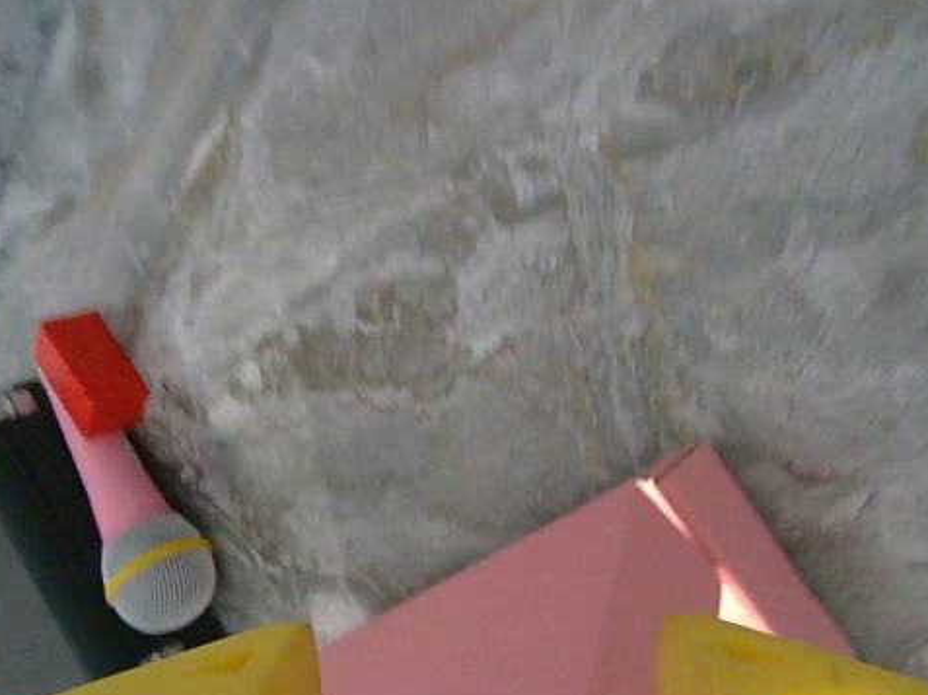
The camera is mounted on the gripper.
### To spot the red block @ column 94, row 376 near the end of an edge-to-edge sweep of the photo, should the sweep begin at the right or left edge?
A: right
B: left
A

### Could the gripper sweep through the whole right half of the photo and hit the part of the black case @ column 24, row 629?
A: no
B: yes
A

### Measuring x from the photo's centre, increasing to the right, is the red block @ column 94, row 376's horizontal error negative or positive?
A: negative
B: positive
A

